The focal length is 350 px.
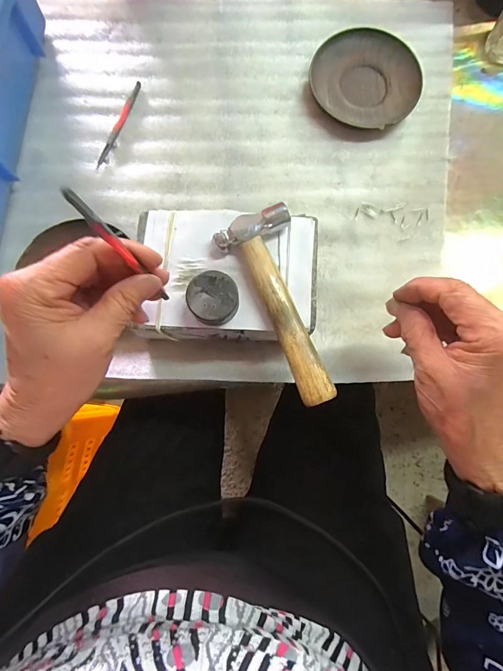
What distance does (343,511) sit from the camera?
0.404 meters

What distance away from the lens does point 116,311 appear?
0.208 metres

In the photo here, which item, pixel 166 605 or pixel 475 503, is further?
pixel 166 605

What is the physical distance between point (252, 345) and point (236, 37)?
0.339 meters

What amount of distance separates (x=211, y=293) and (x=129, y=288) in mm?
61

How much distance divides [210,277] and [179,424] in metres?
0.194

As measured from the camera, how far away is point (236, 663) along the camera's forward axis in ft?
0.656

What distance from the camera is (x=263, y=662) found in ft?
0.660

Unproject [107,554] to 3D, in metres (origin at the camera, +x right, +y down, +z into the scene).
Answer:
(-0.131, 0.199, 0.317)

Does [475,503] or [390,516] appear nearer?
[475,503]

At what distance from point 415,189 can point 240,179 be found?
179mm

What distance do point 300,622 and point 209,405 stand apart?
0.722 ft

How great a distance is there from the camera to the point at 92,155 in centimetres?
35.3

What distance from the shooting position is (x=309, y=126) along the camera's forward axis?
0.365 m

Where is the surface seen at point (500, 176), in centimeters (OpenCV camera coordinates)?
(26.1, -16.6, 36.5)

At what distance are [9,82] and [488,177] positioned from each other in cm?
48.0

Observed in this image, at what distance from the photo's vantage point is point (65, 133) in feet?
1.175

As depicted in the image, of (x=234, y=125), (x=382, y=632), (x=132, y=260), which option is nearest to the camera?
(x=132, y=260)

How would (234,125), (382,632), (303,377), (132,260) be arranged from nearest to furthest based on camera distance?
(132,260) < (303,377) < (382,632) < (234,125)

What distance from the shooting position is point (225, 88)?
1.210ft

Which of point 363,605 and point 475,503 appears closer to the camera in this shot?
point 475,503

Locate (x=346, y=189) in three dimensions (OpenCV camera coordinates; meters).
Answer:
(0.095, -0.147, 0.352)

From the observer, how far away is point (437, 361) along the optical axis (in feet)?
0.701
